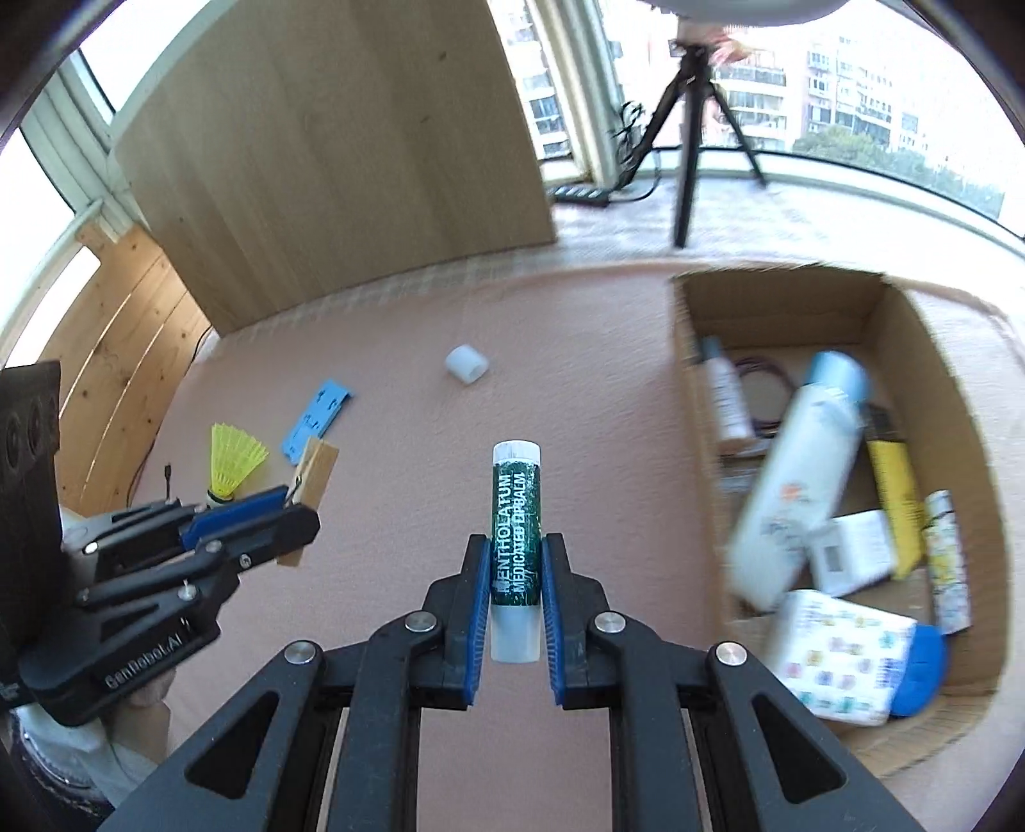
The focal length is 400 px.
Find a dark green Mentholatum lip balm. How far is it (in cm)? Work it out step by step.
Position in the image: (516, 525)
Edge pixels: (491, 552), (540, 552)
Size in the image = 540 - 491 = 49 px
True size ≈ 1.4 cm
Depth = focal length × true size / size in the image = 400 × 1.4 / 49 = 11.4 cm
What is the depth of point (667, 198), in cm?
33.5
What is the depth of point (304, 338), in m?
0.393
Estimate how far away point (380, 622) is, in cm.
21.5
